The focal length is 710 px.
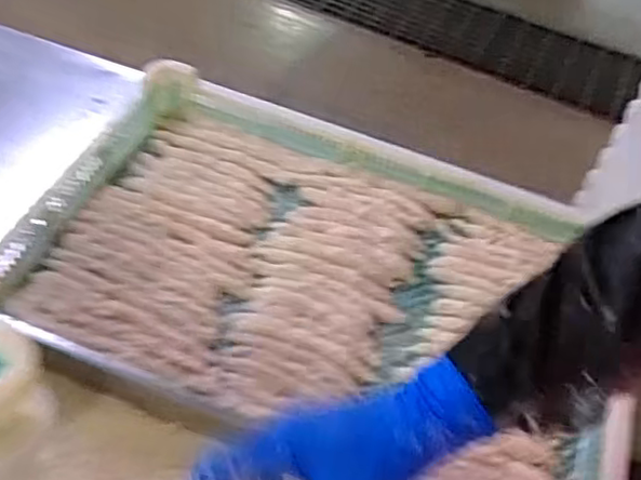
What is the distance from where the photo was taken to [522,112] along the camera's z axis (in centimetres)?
228.0

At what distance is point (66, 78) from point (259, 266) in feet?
1.28

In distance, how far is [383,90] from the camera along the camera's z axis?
2.40 m

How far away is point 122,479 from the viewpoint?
1.753 ft

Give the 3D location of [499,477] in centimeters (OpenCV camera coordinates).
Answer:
(14.8, 19.5, 58.5)

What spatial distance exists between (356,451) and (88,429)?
0.24 meters

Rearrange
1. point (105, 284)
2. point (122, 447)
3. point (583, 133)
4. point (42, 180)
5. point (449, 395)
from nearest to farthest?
point (449, 395)
point (122, 447)
point (105, 284)
point (42, 180)
point (583, 133)

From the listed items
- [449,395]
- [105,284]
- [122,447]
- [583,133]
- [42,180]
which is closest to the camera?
[449,395]

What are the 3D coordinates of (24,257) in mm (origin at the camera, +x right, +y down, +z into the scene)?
(-277, 17, 666)

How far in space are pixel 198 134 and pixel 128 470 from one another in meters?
0.40

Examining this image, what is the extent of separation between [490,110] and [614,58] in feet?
1.47

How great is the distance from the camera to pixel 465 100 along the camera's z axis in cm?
233.9

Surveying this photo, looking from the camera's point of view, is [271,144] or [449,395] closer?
[449,395]

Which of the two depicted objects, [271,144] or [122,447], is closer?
[122,447]

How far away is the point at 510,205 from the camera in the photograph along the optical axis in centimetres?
77.4

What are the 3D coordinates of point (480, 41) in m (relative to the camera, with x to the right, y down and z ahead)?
(0.538, -0.667, 2.408)

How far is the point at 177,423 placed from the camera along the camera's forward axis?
0.57m

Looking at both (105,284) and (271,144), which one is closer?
(105,284)

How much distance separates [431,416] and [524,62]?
216.3 cm

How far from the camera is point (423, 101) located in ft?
7.85

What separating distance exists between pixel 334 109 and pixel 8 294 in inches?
78.53

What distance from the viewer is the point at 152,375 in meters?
0.61

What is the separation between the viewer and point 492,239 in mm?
759
